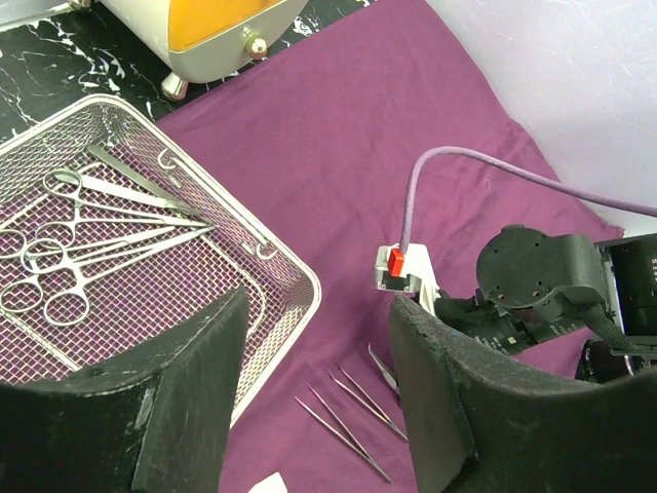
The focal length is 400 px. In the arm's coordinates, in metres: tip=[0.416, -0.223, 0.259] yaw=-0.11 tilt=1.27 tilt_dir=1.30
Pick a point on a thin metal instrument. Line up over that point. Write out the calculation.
Thin metal instrument: pixel (94, 149)
Where the gripper would land: (192, 356)
Error right in the picture ≈ -0.109 m
Error up in the picture ≈ 0.175 m
Picture right, in the arm's axes = (cos(yaw), sin(yaw)) = (cos(-0.11), sin(-0.11)) = (0.994, -0.110)
Picture up, in the arm's axes = (-sin(yaw), cos(yaw)) = (0.110, 0.994)
Move = error right × picture right + error up × picture up = -0.109 × (0.994, -0.110) + 0.175 × (0.110, 0.994) = (-0.089, 0.186) m
Goal = tip + move = (0.416, -0.223) + (-0.089, 0.186) = (0.327, -0.037) m
Length of the move = √((-0.089)² + 0.186²) = 0.206 m
Lined up to begin with (within 0.02 m)? 0.206 ≥ 0.02, so no
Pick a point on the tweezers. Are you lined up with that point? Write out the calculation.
Tweezers: pixel (354, 444)
Where the gripper would land: (192, 356)
Error right in the picture ≈ 0.161 m
Error up in the picture ≈ -0.075 m
Picture right, in the arm's axes = (cos(yaw), sin(yaw)) = (cos(-0.11), sin(-0.11)) = (0.994, -0.110)
Picture up, in the arm's axes = (-sin(yaw), cos(yaw)) = (0.110, 0.994)
Move = error right × picture right + error up × picture up = 0.161 × (0.994, -0.110) + (-0.075) × (0.110, 0.994) = (0.152, -0.092) m
Goal = tip + move = (0.416, -0.223) + (0.152, -0.092) = (0.568, -0.315) m
Length of the move = √(0.152² + (-0.092)²) = 0.178 m
Lined up (within 0.02 m)? 0.178 ≥ 0.02, so no
